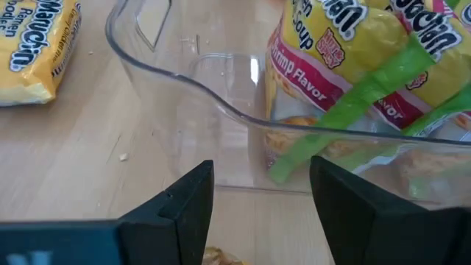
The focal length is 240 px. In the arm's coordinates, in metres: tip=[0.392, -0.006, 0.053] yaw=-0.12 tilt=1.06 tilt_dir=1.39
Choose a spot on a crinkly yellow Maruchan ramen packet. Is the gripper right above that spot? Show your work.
Crinkly yellow Maruchan ramen packet: pixel (40, 22)
Going straight down, the gripper lands at: (241, 217)
Error right in the image: about -0.165 m
Error up in the image: about 0.133 m
Image right, in the arm's axes = (cos(yaw), sin(yaw)) = (cos(-0.12), sin(-0.12)) = (0.993, -0.120)
Image up, in the arm's axes = (-sin(yaw), cos(yaw)) = (0.120, 0.993)
Move = error right * image right + error up * image up = -0.165 * (0.993, -0.120) + 0.133 * (0.120, 0.993) = (-0.148, 0.152) m
Goal = tip + move = (0.392, -0.006) + (-0.148, 0.152) = (0.244, 0.146) m
Length of the move = sqrt((-0.148)^2 + 0.152^2) = 0.212 m
Lined up (within 0.02 m)? 0.212 >= 0.02, so no
